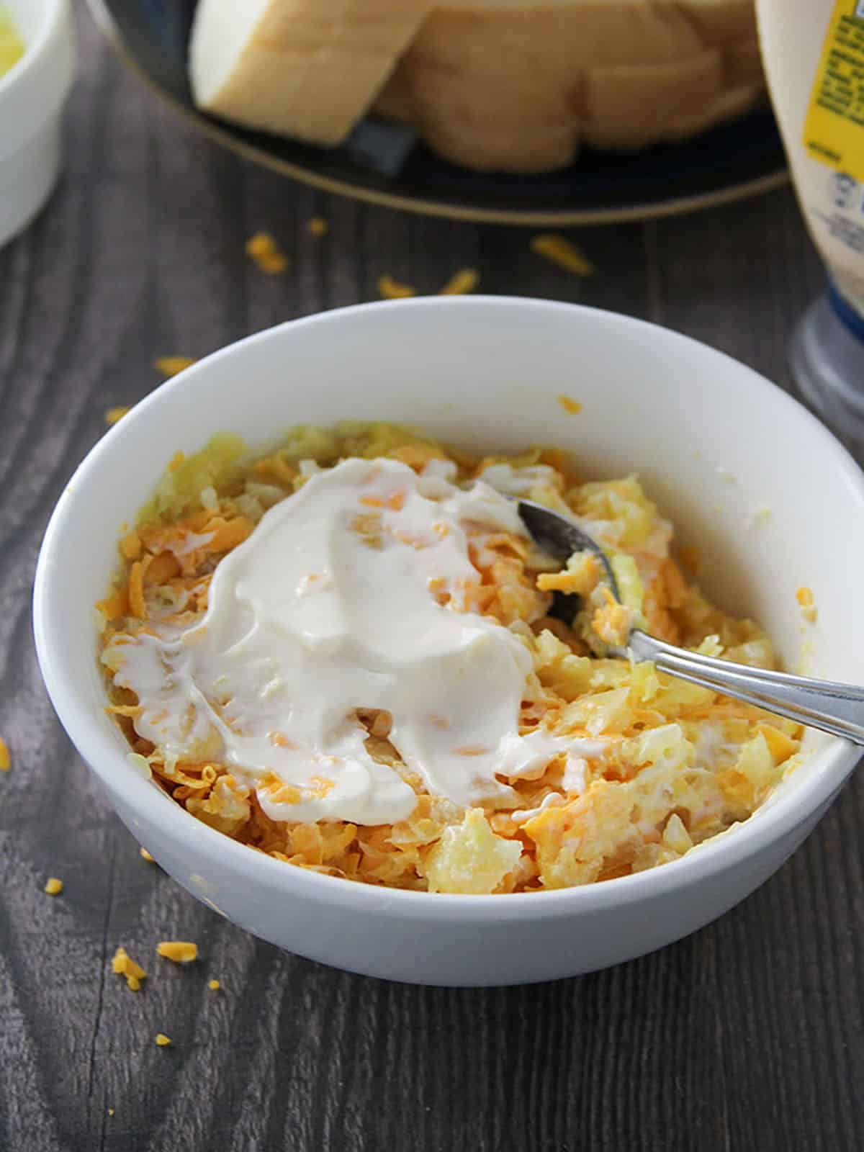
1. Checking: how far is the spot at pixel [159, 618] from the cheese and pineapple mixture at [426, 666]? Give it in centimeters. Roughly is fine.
5
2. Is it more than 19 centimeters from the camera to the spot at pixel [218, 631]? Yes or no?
Yes.
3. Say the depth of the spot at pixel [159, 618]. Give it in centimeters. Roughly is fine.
37
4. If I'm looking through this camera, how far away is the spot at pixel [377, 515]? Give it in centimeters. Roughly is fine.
39
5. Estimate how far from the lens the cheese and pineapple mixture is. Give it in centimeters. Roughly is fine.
36
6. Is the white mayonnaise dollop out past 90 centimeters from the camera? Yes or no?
No.
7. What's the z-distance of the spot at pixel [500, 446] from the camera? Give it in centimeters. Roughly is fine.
42
